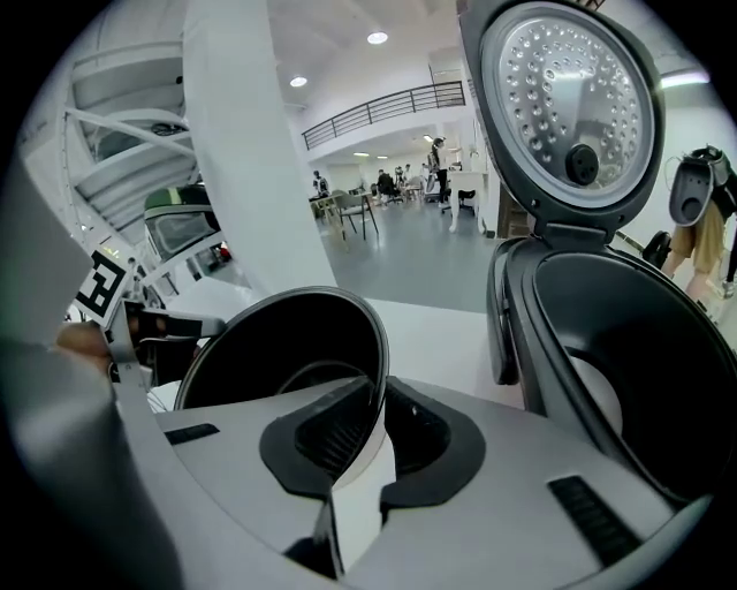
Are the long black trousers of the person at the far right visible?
No, the person is wearing tan shorts.
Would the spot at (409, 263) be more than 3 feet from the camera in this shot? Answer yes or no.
yes
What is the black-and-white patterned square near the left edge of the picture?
A printed visual tracking marker.
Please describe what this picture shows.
A gripper holds the rim of a dark cooking pot beside what appears to be a rice cooker, with a large white room containing tables, chairs and people in the background.
